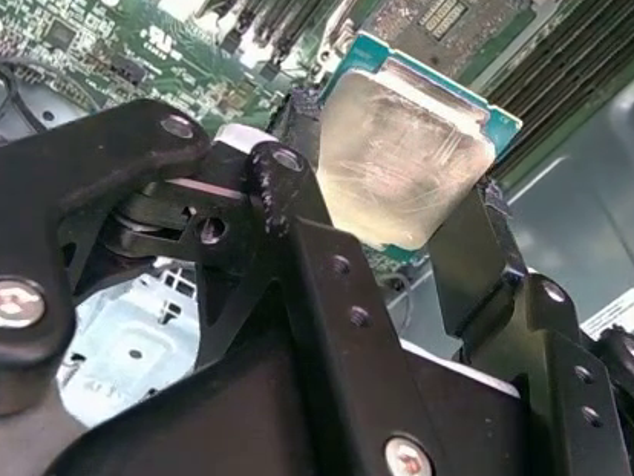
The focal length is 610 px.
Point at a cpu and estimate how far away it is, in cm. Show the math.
Position in the image: (398, 155)
Edges: (321, 111), (464, 194)
Span in the image = sqrt((464 - 321)**2 + (194 - 111)**2) = 165 px
True span ~ 4.1 cm
Depth = focal length * true span / span in the image = 610 * 4.1 / 165 = 15.2 cm
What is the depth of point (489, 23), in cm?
26.6
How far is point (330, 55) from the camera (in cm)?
27.7
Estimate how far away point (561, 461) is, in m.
0.07
